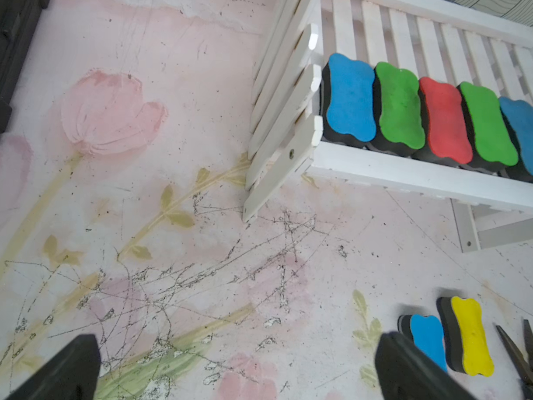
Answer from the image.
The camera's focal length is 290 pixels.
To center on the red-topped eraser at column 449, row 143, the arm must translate right.
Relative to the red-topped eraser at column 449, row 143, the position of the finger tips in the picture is lower.
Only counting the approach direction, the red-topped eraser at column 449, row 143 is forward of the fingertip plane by 0.14 metres.
